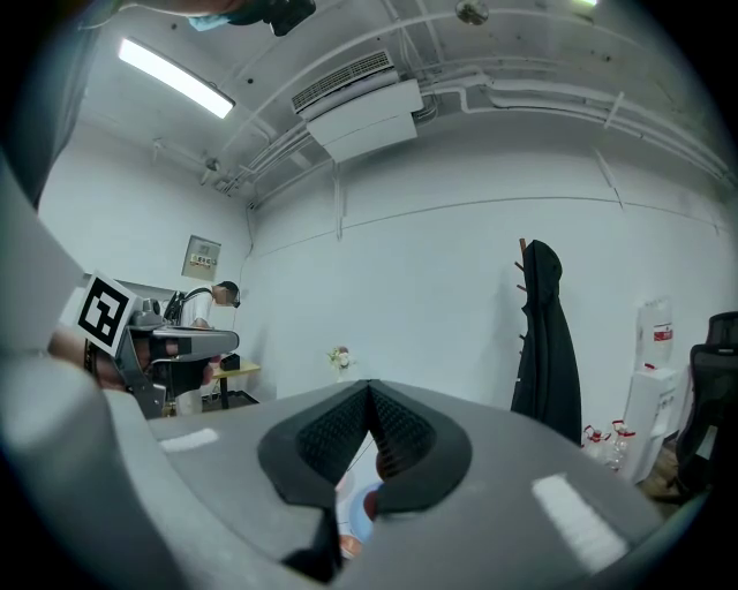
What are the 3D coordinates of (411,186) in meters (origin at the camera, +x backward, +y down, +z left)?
(-1.338, -0.953, -0.363)

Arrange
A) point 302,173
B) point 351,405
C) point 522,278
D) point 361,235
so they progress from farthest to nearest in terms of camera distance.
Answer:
1. point 302,173
2. point 361,235
3. point 522,278
4. point 351,405

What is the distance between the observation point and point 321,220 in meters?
1.734

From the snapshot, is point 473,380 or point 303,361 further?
point 303,361

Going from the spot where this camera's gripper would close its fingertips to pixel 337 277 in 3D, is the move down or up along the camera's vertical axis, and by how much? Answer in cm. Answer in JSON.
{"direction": "up", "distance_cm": 21.9}

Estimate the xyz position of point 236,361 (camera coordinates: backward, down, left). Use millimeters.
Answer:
(-1340, 615, 1238)

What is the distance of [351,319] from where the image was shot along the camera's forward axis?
55.11 inches

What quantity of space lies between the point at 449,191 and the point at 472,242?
476 millimetres

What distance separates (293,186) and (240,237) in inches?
44.39

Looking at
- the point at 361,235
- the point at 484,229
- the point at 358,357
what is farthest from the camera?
the point at 361,235

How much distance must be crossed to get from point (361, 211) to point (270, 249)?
137.4cm

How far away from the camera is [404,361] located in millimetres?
1169

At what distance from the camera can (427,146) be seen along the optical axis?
4.311 feet

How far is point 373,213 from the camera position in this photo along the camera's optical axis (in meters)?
1.462

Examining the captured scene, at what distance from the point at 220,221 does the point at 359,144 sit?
7.150 ft

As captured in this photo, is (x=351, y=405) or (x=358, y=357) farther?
(x=358, y=357)

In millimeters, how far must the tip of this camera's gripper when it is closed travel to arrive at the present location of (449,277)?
1168

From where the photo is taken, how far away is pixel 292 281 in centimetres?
178.5

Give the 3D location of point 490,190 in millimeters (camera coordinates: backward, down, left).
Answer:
(-1041, -799, -922)

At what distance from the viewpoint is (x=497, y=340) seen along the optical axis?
3.041 feet

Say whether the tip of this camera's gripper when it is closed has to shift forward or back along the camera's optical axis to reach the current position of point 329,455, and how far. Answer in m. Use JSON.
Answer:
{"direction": "back", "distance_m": 0.042}

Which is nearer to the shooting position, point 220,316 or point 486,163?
point 486,163

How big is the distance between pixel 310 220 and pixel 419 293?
144.6 cm

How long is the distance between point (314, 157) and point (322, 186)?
0.455 m

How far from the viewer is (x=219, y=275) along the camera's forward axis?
1.965 m

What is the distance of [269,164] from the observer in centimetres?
163.8

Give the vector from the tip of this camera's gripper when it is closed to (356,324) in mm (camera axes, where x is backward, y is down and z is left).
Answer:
(-1264, 177, 91)
